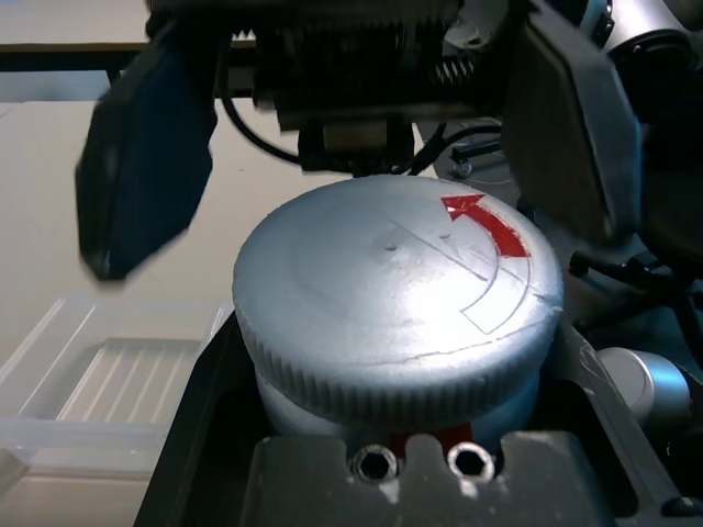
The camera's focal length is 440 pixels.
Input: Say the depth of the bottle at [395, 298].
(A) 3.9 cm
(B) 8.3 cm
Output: B
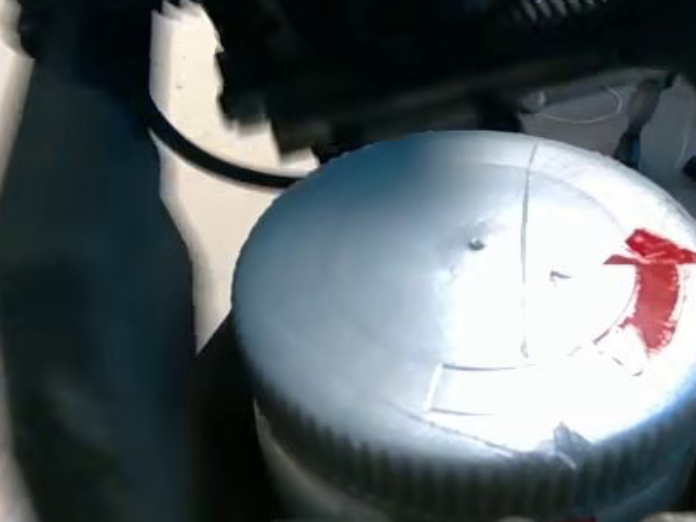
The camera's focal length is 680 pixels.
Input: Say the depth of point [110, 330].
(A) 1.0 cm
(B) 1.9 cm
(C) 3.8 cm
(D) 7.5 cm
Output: D
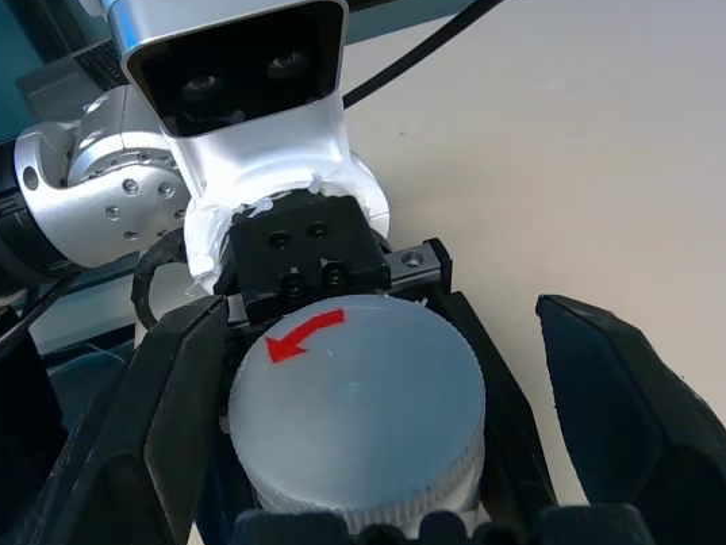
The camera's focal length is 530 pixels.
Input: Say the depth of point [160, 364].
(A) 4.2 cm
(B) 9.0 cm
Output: B
